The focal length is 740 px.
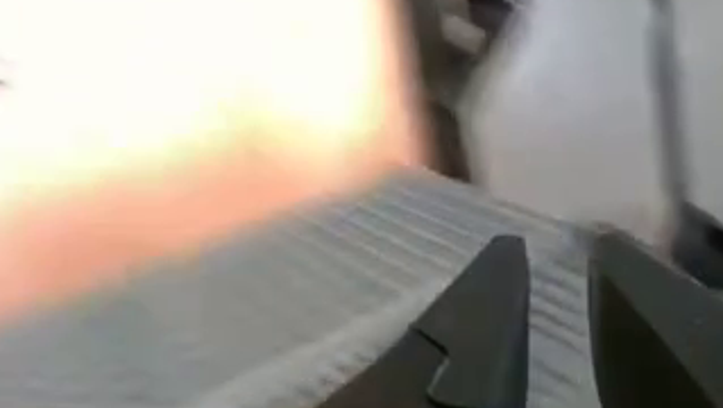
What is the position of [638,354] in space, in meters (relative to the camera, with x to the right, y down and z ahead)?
(0.031, 0.017, 0.079)

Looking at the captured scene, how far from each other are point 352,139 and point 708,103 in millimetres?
1850

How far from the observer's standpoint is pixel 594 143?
173.6 centimetres

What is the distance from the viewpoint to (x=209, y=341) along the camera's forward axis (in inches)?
10.69

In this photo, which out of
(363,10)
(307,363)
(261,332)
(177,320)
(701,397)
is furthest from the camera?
(363,10)

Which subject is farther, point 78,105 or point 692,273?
point 692,273

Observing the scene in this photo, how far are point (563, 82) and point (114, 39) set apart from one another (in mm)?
1448

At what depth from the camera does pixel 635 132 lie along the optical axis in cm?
180.0

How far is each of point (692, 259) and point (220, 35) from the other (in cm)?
190.9

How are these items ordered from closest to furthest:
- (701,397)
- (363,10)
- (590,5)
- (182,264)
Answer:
(701,397), (182,264), (363,10), (590,5)

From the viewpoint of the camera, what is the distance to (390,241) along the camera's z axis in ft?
1.033

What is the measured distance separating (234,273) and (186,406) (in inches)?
3.38

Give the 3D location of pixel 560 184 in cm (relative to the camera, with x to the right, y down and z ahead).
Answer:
(47.3, -4.5, 170.7)

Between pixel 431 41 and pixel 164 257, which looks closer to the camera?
pixel 164 257

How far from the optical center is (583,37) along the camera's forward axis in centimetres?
162.9

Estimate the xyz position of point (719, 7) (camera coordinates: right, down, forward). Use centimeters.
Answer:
(97.8, -53.6, 186.6)

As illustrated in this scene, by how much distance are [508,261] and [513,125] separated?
1537mm

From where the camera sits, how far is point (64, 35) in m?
0.304

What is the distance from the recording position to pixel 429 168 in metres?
0.412

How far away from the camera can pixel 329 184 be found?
0.383 m

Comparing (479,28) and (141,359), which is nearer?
(141,359)

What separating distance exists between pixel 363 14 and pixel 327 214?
0.100 meters

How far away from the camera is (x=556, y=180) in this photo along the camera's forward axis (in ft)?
5.555
